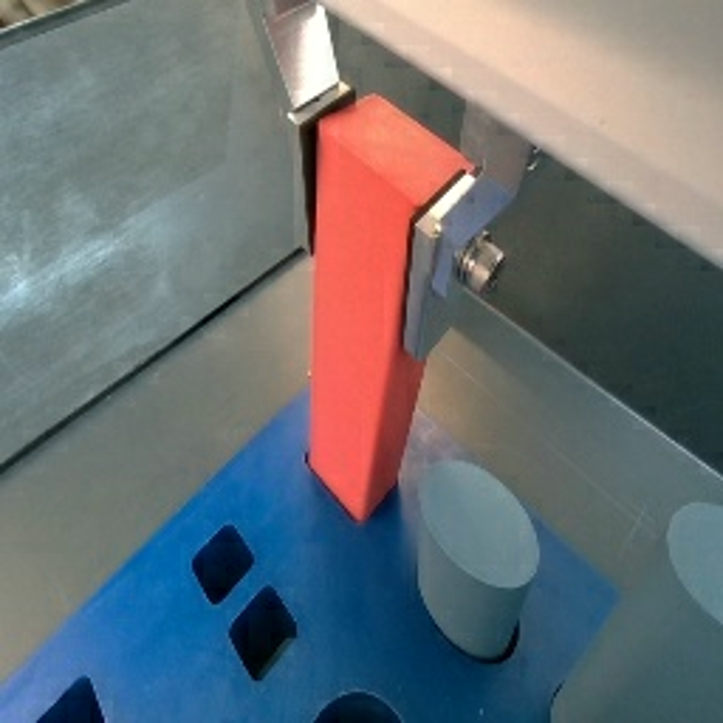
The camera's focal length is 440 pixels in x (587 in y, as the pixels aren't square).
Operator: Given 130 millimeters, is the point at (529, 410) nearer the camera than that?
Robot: No
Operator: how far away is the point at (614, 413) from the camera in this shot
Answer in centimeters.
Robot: Its depth is about 28.3 centimeters.
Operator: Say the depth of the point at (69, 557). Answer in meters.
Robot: Around 0.265 meters.
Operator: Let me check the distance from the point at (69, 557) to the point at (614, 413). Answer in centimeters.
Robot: That's roughly 34.7 centimeters.
